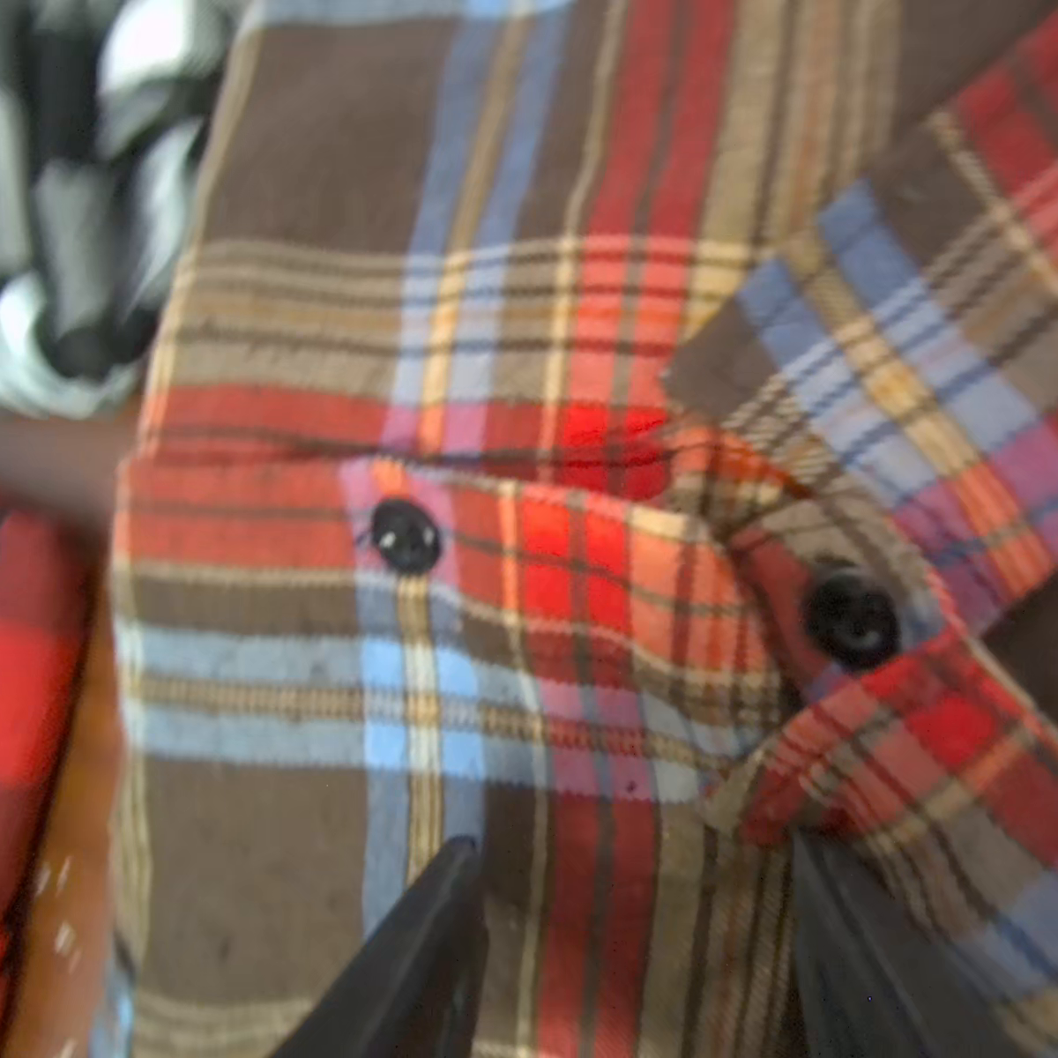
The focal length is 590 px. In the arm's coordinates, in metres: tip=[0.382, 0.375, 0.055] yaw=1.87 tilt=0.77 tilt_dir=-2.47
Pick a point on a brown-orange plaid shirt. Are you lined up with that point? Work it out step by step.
Brown-orange plaid shirt: at (695, 339)
Going straight down, the gripper lands at: (629, 852)
Gap right in the picture ≈ 0.019 m
Gap up in the picture ≈ 0.077 m
Picture right, in the arm's axes = (cos(yaw), sin(yaw)) = (cos(1.87), sin(1.87)) = (-0.295, 0.956)
Picture up, in the arm's axes = (-sin(yaw), cos(yaw)) = (-0.956, -0.295)
Move = gap right × picture right + gap up × picture up = 0.019 × (-0.295, 0.956) + 0.077 × (-0.956, -0.295) = (-0.079, -0.005) m
New position = tip + move = (0.382, 0.375) + (-0.079, -0.005) = (0.303, 0.370) m
Distance to move = √((-0.079)² + (-0.005)²) = 0.079 m
Lined up (within 0.02 m)? 0.079 ≥ 0.02, so no
